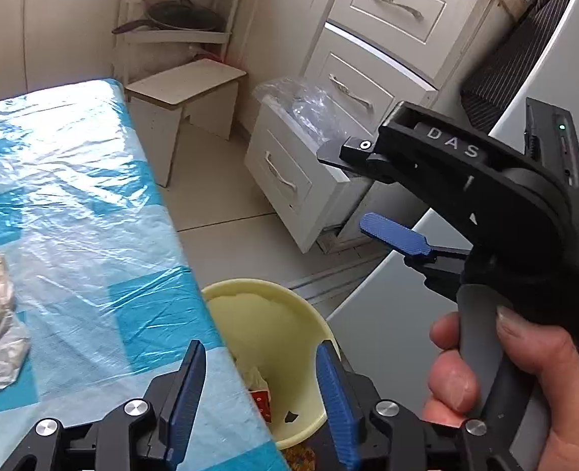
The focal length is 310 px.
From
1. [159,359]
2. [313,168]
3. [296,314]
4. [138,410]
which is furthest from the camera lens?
[313,168]

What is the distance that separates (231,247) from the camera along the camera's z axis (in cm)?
75.5

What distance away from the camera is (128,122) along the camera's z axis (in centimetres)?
26.5

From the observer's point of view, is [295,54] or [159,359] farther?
[295,54]

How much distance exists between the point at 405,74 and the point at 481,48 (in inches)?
6.39

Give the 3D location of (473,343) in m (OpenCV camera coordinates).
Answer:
(0.075, 0.040, 0.104)

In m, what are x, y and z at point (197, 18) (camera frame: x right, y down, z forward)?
(-0.292, -0.768, 0.857)

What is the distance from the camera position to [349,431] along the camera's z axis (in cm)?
6.9

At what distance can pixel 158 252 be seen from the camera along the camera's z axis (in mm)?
183

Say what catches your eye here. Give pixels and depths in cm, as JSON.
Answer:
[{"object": "table", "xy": [74, 204], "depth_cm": 18.4}]

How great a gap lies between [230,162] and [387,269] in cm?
67.4

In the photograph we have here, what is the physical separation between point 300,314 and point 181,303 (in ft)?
0.876

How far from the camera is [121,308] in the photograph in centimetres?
15.2

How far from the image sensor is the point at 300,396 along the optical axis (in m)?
0.412

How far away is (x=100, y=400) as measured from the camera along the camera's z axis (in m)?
0.115

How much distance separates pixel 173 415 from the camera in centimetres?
7.0

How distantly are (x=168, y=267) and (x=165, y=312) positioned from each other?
31mm

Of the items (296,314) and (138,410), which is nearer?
(138,410)
